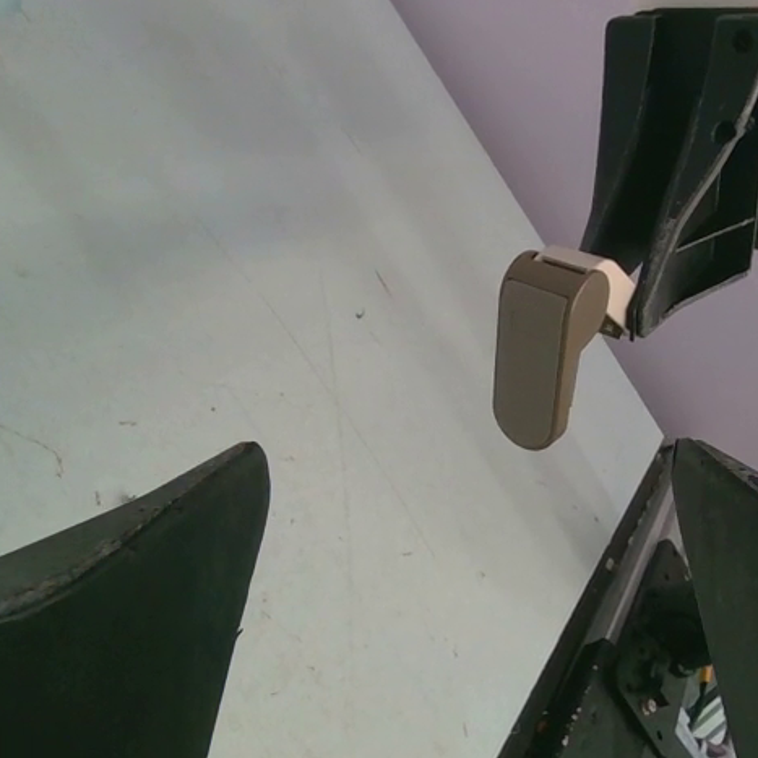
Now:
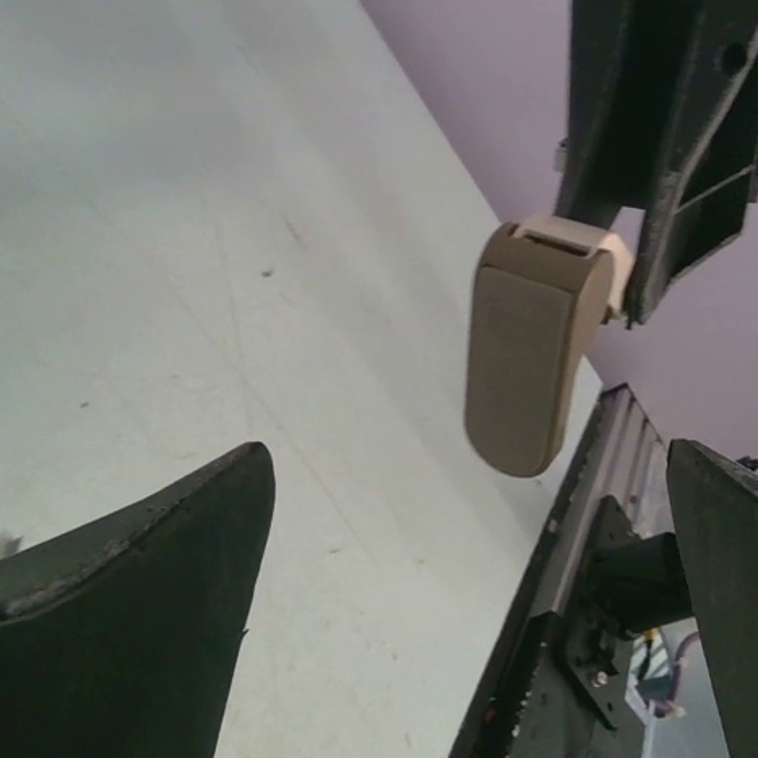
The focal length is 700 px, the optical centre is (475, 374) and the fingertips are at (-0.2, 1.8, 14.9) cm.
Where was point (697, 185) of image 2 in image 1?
[699, 232]
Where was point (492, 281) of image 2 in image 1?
[513, 291]
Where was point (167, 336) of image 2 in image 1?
[278, 360]
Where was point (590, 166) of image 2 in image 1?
[608, 216]
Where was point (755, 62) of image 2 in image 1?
[744, 134]
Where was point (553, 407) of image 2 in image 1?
[556, 387]
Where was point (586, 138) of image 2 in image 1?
[607, 195]
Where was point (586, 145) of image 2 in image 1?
[607, 200]
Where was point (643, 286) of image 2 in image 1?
[642, 306]
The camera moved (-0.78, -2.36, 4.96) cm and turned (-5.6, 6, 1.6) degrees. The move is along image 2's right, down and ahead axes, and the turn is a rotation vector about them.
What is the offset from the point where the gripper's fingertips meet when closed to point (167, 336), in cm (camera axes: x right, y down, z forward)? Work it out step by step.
Match in image 1: (278, 360)
Lens distortion: small
Without the rotation = (278, 360) rotated by (5.6, -6, -1.6) degrees = (193, 296)
Disparity in y = 296 - 336 = -40 px
Pixels from centre = 296 - 374 = -78 px
Depth = (focal length × move down - pixels from centre × move ahead) / disparity = (700 × (-2.36) - (-78) × 4.96) / (-40) = (-1652 - (-386.88)) / (-40) = -1265.12 / (-40) = 31.6 cm
Right of the camera = (x - centre x) × depth / focal length = (167 - 475) × 31.6 / 700 = -13.9 cm
Down from the camera = (y - centre y) × depth / focal length = (336 - 374) × 31.6 / 700 = -1.7 cm
Offset = (right, down, depth) - fingertips = (-13.9, -1.7, 31.6) - (-0.2, 1.8, 14.9) = (-13.7, -3.5, 16.7) cm
Between the fingers? no
